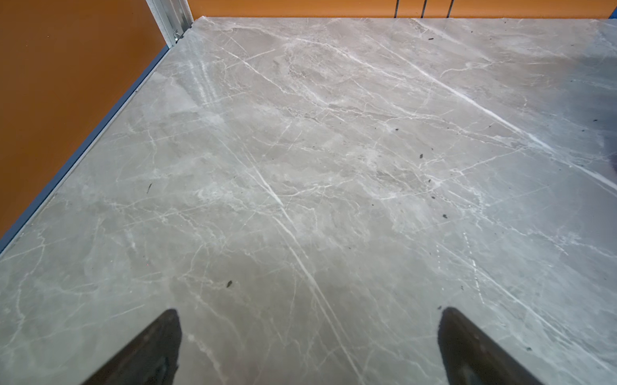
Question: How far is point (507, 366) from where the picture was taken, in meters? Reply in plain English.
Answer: In this image, the depth of point (507, 366) is roughly 0.070 m.

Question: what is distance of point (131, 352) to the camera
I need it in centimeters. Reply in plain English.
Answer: Point (131, 352) has a depth from the camera of 7.5 cm.

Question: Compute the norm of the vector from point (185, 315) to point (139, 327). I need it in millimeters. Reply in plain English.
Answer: The distance separating point (185, 315) and point (139, 327) is roughly 26 mm.

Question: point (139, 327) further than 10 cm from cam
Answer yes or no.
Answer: Yes.

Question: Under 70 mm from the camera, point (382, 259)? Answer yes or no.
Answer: No.

